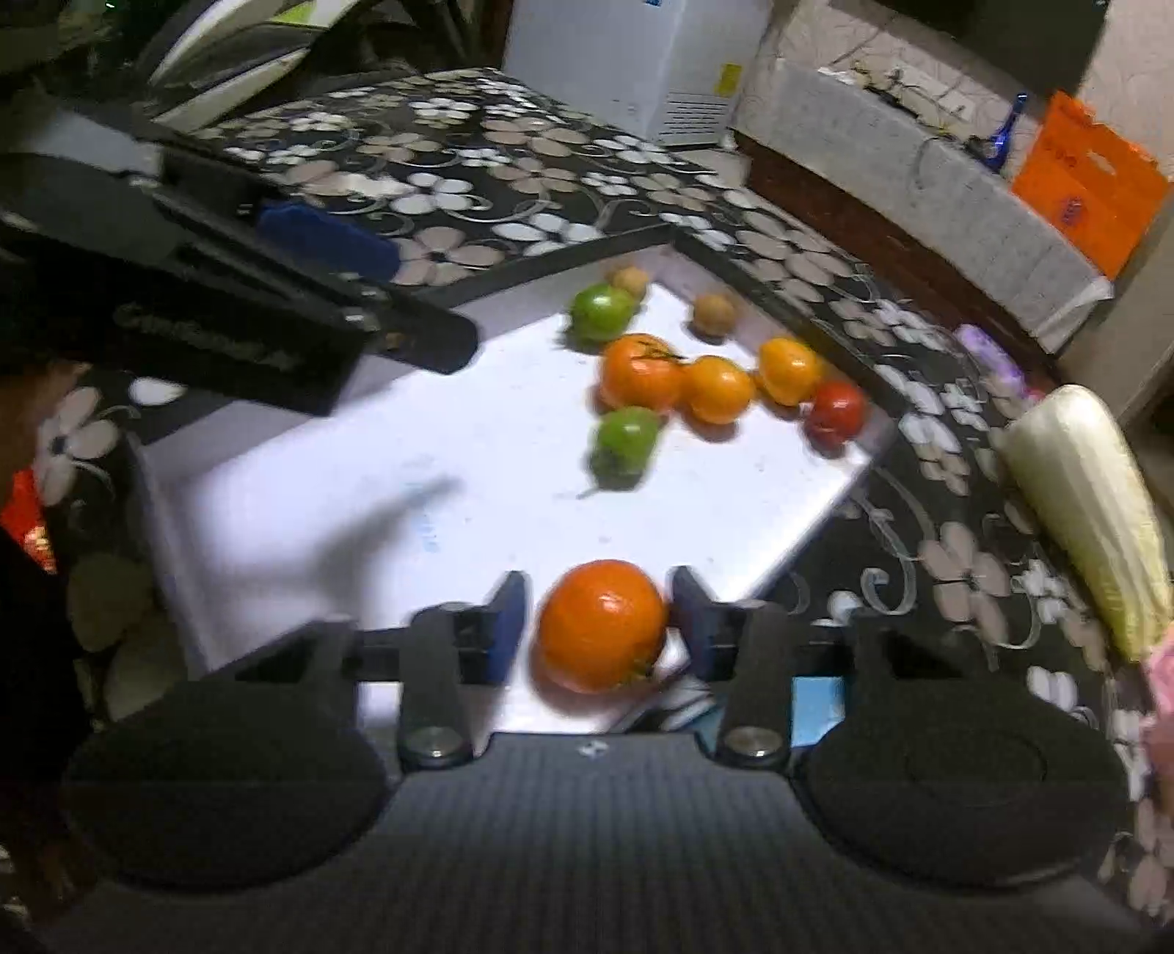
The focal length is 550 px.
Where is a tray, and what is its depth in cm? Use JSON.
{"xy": [376, 511], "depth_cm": 19.3}
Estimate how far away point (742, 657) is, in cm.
7.8
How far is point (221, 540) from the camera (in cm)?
16.8
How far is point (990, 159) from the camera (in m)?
1.210
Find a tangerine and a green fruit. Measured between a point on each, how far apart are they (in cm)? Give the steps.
Tangerine: pixel (605, 617), depth ≈ 12.9 cm
Green fruit: pixel (601, 310), depth ≈ 26.1 cm
Offset in the image plane ≈ 11.0 cm
Depth offset = 26.1 - 12.9 = 13.2 cm
Straight-line distance = √(offset in the image plane² + depth offset²) = √(11.0² + 13.2²) = 17.2 cm
